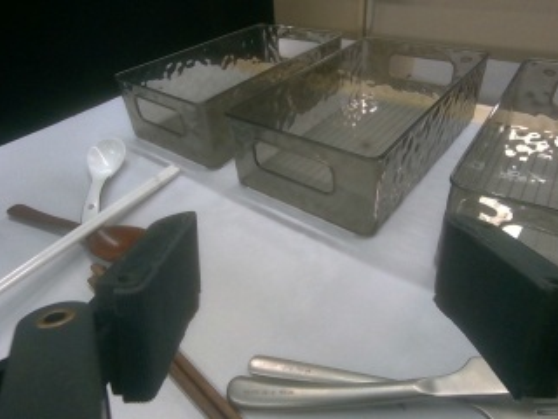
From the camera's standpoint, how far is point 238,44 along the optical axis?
0.561 metres

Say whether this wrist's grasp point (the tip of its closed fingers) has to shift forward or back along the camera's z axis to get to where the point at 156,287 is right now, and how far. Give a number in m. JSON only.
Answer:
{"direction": "back", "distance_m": 0.042}

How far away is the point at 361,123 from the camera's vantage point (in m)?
0.456

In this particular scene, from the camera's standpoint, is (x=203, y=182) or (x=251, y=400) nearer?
(x=251, y=400)

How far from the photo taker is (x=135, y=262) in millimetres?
73

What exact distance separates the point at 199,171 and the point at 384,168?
0.687 ft

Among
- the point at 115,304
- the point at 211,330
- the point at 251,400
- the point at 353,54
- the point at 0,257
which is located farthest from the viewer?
the point at 353,54

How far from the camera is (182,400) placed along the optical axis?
0.721 feet

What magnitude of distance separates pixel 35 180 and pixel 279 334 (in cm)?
33.7

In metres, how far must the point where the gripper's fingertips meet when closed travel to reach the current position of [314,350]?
0.150

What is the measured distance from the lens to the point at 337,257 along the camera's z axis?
0.296 m

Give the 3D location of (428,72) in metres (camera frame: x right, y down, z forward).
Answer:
(0.181, -0.166, 0.455)

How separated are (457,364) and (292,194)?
181 millimetres

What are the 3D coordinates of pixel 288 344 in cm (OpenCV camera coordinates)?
(0.6, 8.6, 24.2)

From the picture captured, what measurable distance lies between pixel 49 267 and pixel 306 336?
8.65 inches

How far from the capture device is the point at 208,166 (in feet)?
1.334

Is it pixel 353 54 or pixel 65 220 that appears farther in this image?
pixel 353 54

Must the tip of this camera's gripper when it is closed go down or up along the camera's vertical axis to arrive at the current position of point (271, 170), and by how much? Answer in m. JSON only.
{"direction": "up", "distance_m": 0.041}

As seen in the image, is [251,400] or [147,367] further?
[251,400]

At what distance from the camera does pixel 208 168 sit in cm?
40.8

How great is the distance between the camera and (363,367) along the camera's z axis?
0.225 meters

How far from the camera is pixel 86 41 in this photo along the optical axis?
0.891 metres

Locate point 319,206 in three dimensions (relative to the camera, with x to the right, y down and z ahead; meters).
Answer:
(0.035, -0.002, 0.320)

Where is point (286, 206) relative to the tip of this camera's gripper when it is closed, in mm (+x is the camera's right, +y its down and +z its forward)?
(-3, -9, 235)

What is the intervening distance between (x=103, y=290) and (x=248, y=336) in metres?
0.195

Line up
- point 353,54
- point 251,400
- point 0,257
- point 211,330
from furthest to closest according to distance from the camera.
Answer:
point 353,54, point 0,257, point 211,330, point 251,400

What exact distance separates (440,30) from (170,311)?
153.6 cm
